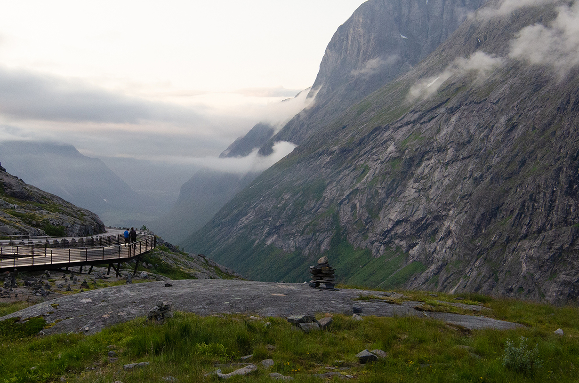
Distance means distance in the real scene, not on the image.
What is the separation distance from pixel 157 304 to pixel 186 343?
5.90 metres

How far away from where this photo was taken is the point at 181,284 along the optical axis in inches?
1001

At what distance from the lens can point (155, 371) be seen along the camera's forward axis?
1209 centimetres

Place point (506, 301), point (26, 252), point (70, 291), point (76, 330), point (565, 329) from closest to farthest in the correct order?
point (76, 330)
point (565, 329)
point (506, 301)
point (70, 291)
point (26, 252)

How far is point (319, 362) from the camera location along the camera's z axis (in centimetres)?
1429

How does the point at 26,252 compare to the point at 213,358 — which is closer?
the point at 213,358

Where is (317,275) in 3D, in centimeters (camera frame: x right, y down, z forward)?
(149, 502, 2697)

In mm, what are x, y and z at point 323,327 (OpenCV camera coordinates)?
(1192, 5193, 17395)

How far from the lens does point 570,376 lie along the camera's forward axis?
1348 cm

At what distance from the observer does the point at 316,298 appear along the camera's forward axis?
73.3 ft

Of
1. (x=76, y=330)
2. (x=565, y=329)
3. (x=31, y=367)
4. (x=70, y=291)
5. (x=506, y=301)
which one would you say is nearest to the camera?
(x=31, y=367)

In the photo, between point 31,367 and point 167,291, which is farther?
point 167,291

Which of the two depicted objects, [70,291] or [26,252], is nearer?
[70,291]

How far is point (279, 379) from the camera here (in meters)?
12.1

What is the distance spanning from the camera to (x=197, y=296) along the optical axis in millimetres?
21626

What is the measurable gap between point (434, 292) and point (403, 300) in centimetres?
827

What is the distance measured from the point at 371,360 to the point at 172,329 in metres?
6.48

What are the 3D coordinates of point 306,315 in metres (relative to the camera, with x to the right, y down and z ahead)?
(0.58, 4.98, 18.22)

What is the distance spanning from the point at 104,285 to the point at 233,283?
17540 mm

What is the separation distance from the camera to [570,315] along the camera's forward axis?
23330 mm

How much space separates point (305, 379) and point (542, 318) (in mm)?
15747

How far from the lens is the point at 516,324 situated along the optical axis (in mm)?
20861

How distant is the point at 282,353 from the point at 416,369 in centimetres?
397
